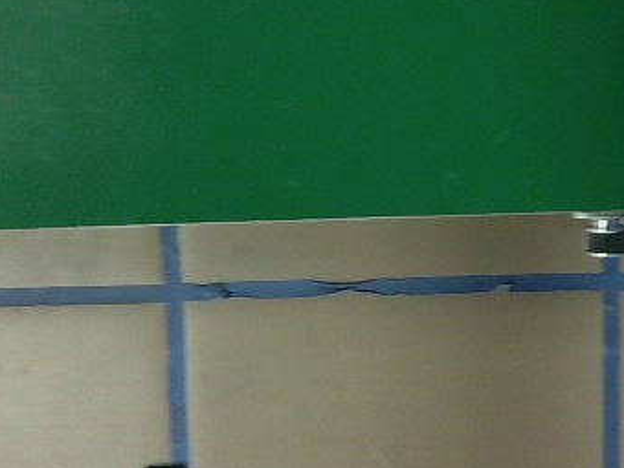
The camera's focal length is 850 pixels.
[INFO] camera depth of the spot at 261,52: 376 mm
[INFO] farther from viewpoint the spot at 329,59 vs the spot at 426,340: The spot at 426,340
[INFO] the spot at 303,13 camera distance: 373 mm
